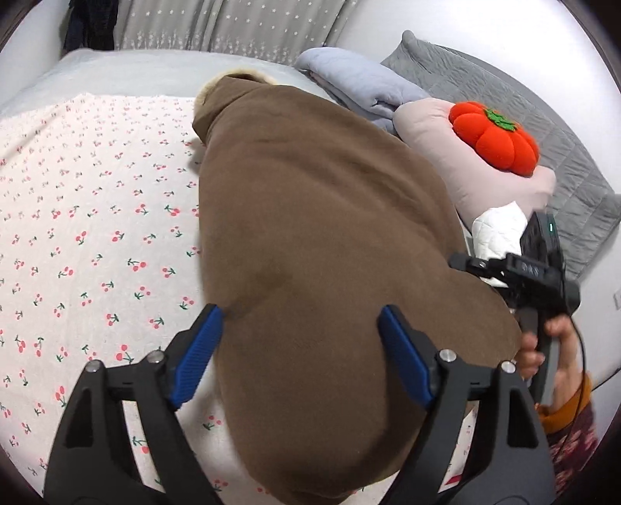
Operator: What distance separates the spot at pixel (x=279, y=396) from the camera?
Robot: 0.093 metres
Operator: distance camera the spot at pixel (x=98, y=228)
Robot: 0.182 metres
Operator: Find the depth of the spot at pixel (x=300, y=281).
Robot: 0.118 metres
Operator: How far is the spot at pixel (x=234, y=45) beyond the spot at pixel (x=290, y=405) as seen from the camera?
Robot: 1.465 metres
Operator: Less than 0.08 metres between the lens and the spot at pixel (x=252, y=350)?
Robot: nope
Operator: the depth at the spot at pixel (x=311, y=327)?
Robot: 0.107 metres
